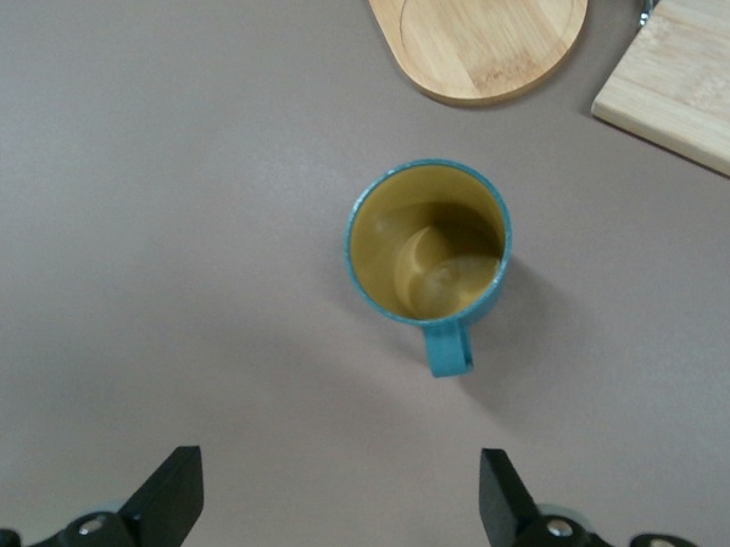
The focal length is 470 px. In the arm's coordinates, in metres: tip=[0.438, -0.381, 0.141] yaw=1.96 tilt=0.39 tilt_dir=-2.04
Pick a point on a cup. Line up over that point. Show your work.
Cup: at (428, 234)
Where the gripper would land: (416, 436)
Offset right in the image ≈ 0.015 m
Offset up in the image ≈ 0.133 m
Image right, in the arm's axes = (cos(yaw), sin(yaw)) = (cos(1.96), sin(1.96)) = (-0.379, 0.925)
Image up, in the arm's axes = (-sin(yaw), cos(yaw)) = (-0.925, -0.379)
Move = offset right * image right + offset up * image up = 0.015 * (-0.379, 0.925) + 0.133 * (-0.925, -0.379) = (-0.129, -0.037) m
Goal = tip + move = (0.438, -0.381) + (-0.129, -0.037) = (0.309, -0.418) m
Length of the move = sqrt((-0.129)^2 + (-0.037)^2) = 0.134 m
Lined up to begin with (within 0.02 m)? 0.134 >= 0.02, so no
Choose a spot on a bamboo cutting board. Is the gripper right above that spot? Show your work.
Bamboo cutting board: at (468, 51)
Where the gripper would land: (416, 436)
Offset right in the image ≈ 0.050 m
Offset up in the image ≈ 0.264 m
Image right, in the arm's axes = (cos(yaw), sin(yaw)) = (cos(1.96), sin(1.96)) = (-0.379, 0.925)
Image up, in the arm's axes = (-sin(yaw), cos(yaw)) = (-0.925, -0.379)
Move = offset right * image right + offset up * image up = 0.050 * (-0.379, 0.925) + 0.264 * (-0.925, -0.379) = (-0.263, -0.054) m
Goal = tip + move = (0.438, -0.381) + (-0.263, -0.054) = (0.175, -0.435) m
Length of the move = sqrt((-0.263)^2 + (-0.054)^2) = 0.268 m
Lined up (within 0.02 m)? 0.268 >= 0.02, so no
